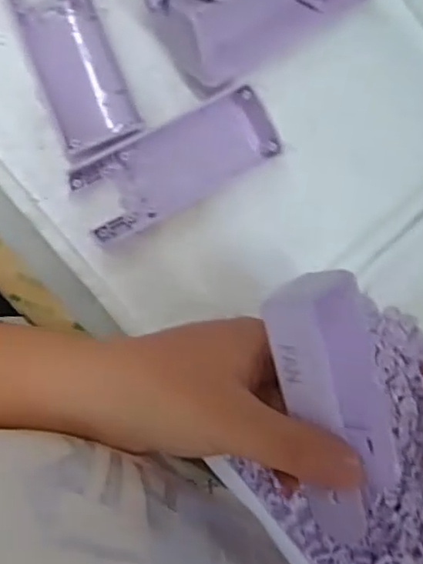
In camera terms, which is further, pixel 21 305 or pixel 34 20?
pixel 21 305

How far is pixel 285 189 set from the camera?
1.129ft

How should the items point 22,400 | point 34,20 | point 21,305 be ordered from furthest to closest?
1. point 21,305
2. point 34,20
3. point 22,400

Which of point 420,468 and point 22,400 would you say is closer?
point 22,400

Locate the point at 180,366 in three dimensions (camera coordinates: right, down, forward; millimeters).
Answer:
(-14, 36, 264)

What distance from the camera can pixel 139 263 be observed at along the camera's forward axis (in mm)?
327

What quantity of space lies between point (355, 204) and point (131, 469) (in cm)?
19.4

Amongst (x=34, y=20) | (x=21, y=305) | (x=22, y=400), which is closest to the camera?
(x=22, y=400)

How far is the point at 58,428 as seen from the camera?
258 mm

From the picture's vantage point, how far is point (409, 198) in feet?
1.170

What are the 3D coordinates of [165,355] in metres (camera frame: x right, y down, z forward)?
(-0.021, 0.031, 0.266)

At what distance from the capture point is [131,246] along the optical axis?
326 mm

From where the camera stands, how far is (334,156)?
351mm

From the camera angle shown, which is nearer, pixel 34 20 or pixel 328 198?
pixel 34 20

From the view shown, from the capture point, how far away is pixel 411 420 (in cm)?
35.8

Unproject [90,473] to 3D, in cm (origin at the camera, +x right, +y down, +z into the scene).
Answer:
(-4.8, 7.4, 24.0)

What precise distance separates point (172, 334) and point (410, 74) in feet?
0.678

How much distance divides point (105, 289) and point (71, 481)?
116 millimetres

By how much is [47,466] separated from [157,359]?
0.062 meters

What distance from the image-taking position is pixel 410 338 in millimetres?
359

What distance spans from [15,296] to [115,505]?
146 mm

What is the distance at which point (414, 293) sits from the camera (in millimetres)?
365

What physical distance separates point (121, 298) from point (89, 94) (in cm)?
10.9
